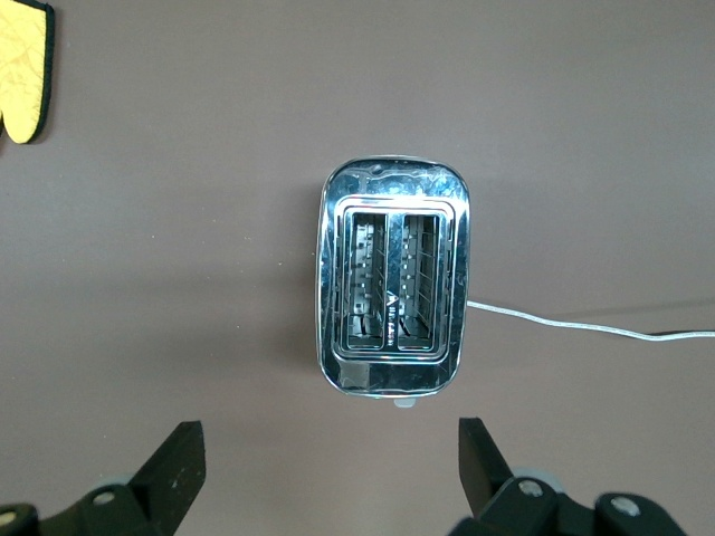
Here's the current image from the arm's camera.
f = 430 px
> Tell me how far it is between the surface at (617, 452) and the surface at (693, 59). Roughly is fine.
58 cm
> Distance of the surface at (693, 59) from camera < 40 cm?
no
> how far apart the surface at (516, 337) and the surface at (324, 103)
Roughly is fine.
43 cm
> In this picture, how far from the camera is the surface at (324, 103)? Roughly is fine.
59 cm
> More than 90 cm between the camera and the surface at (205, 518)?
no
> Is the surface at (437, 218) located more distant from the camera compared to the surface at (516, 337)?
no
> i need the depth for the surface at (447, 400)
Roughly is fine.
64 cm
